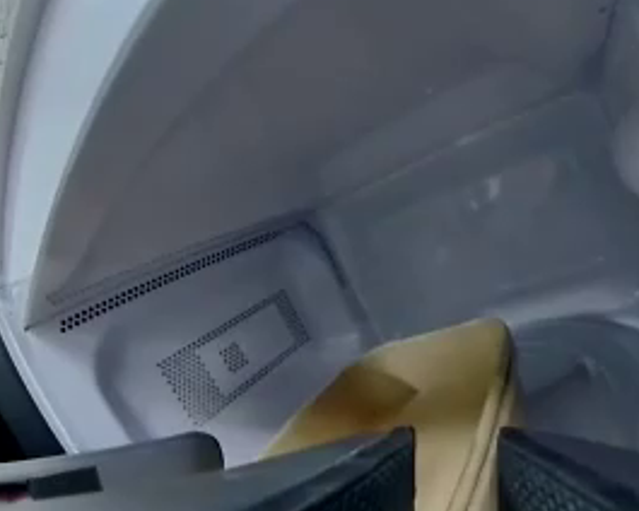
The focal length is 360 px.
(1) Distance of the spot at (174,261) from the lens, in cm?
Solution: around 27.6 cm
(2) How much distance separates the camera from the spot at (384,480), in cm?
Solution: around 8.3 cm
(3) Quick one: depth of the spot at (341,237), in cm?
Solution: around 36.7 cm
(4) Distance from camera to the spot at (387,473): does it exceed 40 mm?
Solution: yes
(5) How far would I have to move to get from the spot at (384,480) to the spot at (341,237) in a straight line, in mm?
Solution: around 294 mm
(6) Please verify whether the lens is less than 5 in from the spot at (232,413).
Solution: no
